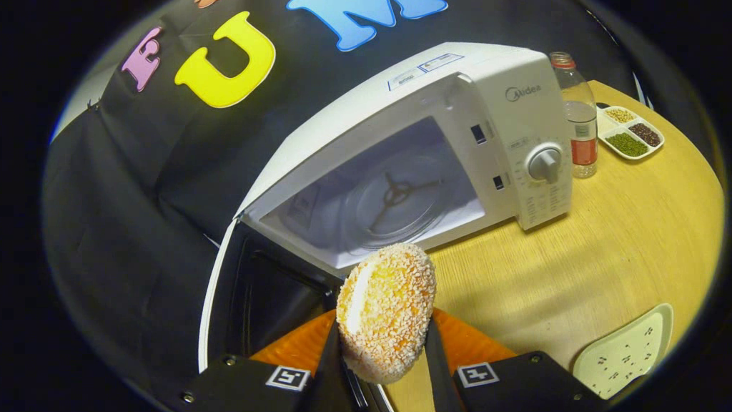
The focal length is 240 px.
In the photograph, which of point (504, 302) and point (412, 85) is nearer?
point (412, 85)

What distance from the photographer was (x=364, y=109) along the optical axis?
219 millimetres

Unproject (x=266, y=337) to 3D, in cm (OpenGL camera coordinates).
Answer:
(-9.7, -13.9, -16.8)

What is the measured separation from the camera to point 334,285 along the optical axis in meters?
0.359

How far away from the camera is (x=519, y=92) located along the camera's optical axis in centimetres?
12.9

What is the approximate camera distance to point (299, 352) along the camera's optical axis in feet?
0.268

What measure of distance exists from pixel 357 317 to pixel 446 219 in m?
0.249

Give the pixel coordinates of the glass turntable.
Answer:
(394, 199)

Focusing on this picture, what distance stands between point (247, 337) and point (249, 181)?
67.2 cm

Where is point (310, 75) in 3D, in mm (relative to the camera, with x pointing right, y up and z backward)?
(-148, 384, -494)

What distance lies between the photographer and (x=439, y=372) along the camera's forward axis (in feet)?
0.211

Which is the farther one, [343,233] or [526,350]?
[343,233]

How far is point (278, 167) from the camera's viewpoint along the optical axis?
0.985 feet

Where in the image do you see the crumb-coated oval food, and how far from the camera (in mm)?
[387,311], 107 mm

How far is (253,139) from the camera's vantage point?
0.611 metres

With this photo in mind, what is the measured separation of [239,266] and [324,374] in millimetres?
199

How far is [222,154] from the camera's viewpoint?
2.069ft

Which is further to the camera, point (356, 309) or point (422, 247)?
point (422, 247)

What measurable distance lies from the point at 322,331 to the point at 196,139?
2.601ft
